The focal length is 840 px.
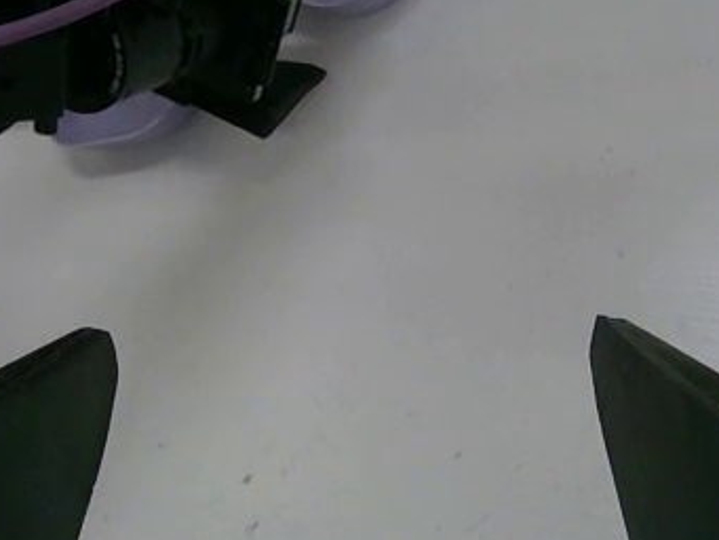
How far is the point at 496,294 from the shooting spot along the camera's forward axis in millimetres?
439

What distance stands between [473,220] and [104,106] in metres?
0.203

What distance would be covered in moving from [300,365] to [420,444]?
0.090 meters

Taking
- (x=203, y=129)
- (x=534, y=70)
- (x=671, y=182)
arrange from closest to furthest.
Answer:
(x=671, y=182)
(x=534, y=70)
(x=203, y=129)

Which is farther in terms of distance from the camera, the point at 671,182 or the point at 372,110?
the point at 372,110

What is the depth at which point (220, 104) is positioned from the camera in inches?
19.26

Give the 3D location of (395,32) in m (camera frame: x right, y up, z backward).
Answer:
(0.023, 0.153, -0.531)

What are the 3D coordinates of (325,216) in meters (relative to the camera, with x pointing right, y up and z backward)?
(-0.020, 0.033, -0.510)

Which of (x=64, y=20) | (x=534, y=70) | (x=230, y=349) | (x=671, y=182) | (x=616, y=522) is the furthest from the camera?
(x=230, y=349)

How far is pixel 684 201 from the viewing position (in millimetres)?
406

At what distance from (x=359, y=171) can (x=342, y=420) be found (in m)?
0.151

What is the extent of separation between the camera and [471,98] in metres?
0.487

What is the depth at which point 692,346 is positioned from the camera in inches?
15.04

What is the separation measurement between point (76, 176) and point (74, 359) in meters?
0.544

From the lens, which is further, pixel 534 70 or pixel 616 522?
pixel 534 70

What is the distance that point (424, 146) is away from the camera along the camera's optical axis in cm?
49.1

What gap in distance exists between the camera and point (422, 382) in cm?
44.4

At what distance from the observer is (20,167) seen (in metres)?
0.681

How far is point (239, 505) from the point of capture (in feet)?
1.557

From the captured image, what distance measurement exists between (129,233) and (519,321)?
0.976 feet

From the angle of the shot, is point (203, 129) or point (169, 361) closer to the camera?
point (169, 361)

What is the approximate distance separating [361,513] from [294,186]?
0.677 ft

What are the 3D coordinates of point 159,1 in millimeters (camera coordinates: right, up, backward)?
(-88, 118, -363)
